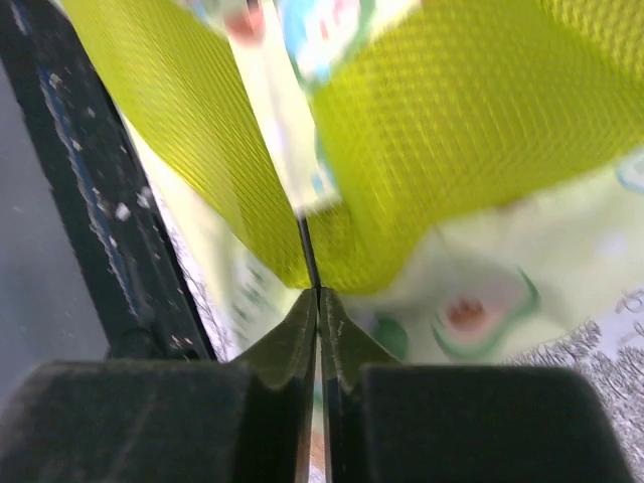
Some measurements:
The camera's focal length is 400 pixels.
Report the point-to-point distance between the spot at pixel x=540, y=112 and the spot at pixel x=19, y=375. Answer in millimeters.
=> 596 mm.
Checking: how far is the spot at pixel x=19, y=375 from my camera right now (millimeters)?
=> 476 mm.
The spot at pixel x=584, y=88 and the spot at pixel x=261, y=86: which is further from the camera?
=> The spot at pixel x=261, y=86.
